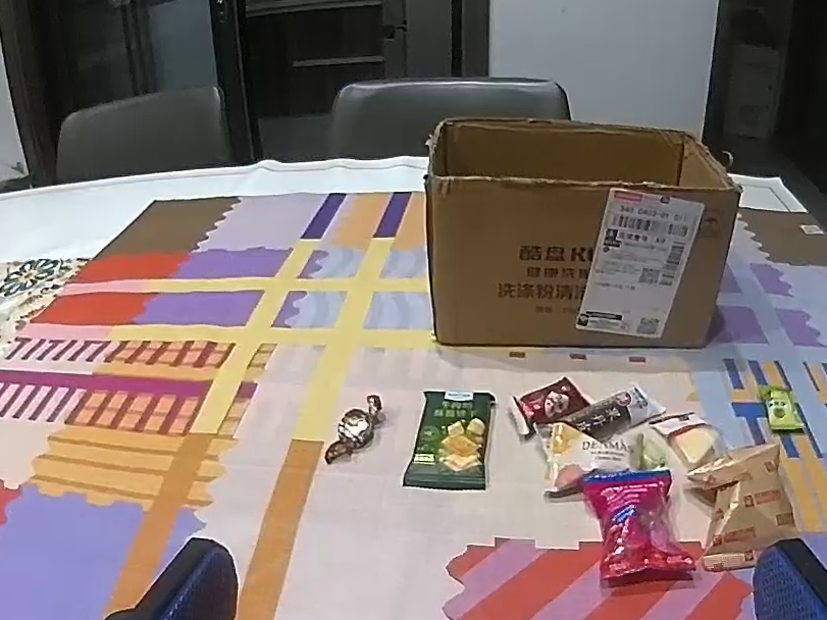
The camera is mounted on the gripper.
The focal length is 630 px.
Q: Quick one: is the open brown cardboard box near 580,244 under 0.1 metres wide?
A: nope
Q: What's the depth to the open brown cardboard box near 580,244?
A: 0.463 metres
